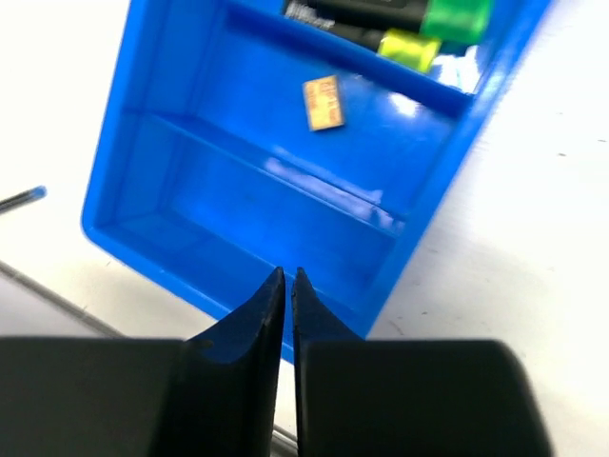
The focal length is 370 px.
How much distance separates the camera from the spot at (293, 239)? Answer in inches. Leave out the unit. 11.5
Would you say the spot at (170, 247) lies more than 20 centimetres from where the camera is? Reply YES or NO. YES
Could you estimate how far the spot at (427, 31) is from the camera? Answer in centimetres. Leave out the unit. 21.4
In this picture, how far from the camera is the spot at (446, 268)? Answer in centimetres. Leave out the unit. 26.5
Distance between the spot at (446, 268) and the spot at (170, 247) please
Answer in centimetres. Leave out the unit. 19.7
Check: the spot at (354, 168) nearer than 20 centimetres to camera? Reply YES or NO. NO
